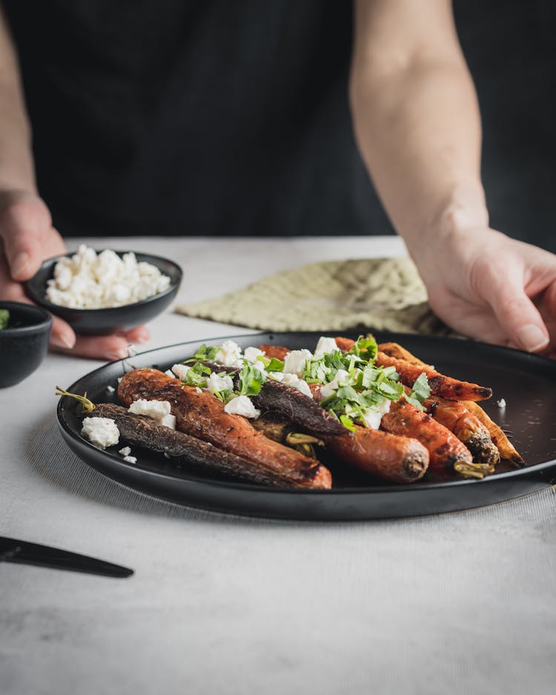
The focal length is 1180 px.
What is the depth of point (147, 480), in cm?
66.4
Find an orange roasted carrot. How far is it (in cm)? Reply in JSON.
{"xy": [222, 427], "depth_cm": 70.6}
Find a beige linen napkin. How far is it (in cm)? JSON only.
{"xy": [329, 299], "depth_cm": 104.4}
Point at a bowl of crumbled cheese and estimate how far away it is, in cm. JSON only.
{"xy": [104, 288], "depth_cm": 91.2}
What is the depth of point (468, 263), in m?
0.92
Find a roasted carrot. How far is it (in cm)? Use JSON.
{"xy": [186, 447], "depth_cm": 69.1}
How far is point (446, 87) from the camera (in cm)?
110.2
